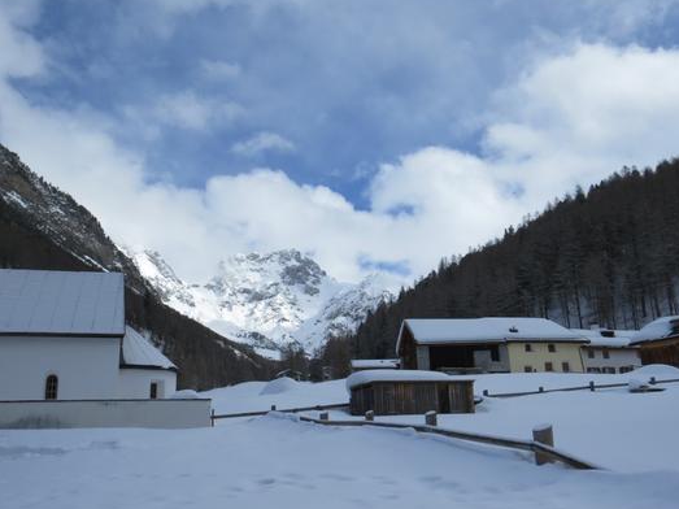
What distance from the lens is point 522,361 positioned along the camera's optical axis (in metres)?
56.4

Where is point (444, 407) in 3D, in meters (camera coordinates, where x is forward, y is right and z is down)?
(30.38, 5.45, 7.94)

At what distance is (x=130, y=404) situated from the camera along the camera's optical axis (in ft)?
81.7

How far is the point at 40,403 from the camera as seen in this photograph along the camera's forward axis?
79.6 ft

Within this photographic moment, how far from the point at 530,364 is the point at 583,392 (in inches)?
827

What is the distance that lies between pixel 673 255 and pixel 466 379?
207ft

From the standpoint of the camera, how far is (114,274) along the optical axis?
34375mm

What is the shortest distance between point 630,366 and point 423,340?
88.1 ft

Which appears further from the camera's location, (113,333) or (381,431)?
(113,333)

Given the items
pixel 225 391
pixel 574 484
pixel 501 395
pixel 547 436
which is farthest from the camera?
pixel 225 391

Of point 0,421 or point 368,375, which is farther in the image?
point 368,375

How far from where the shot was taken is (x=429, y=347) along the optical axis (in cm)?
5562

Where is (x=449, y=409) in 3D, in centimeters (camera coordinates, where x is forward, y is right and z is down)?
(3046, 574, 809)

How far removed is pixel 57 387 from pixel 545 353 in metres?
44.6

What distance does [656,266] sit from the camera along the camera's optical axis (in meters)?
80.9

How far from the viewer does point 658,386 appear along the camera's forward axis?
35588mm

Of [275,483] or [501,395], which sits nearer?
[275,483]

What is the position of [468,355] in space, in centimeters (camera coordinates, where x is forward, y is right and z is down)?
(5682, 1240, 975)

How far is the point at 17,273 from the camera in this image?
3320 centimetres

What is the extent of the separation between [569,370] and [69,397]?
46644 mm

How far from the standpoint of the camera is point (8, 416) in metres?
23.8

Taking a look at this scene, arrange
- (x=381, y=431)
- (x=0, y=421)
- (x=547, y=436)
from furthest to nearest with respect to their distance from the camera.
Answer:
(x=0, y=421) → (x=381, y=431) → (x=547, y=436)

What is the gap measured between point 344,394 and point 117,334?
19001 millimetres
